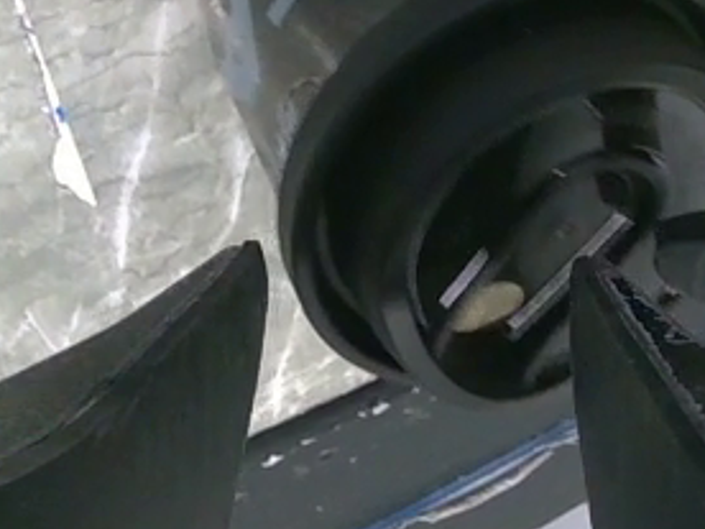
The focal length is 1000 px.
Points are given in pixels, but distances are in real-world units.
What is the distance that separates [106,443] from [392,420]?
0.27 metres

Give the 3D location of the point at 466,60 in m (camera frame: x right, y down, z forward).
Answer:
(0.015, -0.027, 0.132)

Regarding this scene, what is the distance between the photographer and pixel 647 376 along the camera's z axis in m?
0.10

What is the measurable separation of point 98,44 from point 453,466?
0.714 ft

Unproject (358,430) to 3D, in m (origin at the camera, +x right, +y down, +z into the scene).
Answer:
(0.003, 0.055, 0.343)

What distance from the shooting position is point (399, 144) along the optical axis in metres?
0.14

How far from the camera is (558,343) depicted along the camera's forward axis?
16.9 cm

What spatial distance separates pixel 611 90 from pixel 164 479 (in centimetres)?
7.6

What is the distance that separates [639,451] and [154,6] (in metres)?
0.17

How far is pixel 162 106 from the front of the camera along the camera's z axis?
0.24m

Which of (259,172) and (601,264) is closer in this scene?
(601,264)

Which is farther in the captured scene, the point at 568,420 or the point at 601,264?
the point at 568,420

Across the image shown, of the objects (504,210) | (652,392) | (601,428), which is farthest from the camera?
(504,210)

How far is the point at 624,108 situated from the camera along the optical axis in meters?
0.14

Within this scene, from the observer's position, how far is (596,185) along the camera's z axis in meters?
0.15

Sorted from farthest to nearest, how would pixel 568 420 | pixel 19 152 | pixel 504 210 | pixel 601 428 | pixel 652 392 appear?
1. pixel 568 420
2. pixel 19 152
3. pixel 504 210
4. pixel 601 428
5. pixel 652 392

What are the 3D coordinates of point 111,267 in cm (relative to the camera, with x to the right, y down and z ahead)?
(-6.1, 0.0, 26.4)

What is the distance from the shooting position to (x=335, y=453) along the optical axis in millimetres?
345

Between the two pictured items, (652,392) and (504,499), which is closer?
(652,392)

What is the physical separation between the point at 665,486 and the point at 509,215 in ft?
0.22

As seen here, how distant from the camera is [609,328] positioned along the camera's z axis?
0.367 ft

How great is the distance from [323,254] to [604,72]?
1.95 inches

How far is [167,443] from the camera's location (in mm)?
106
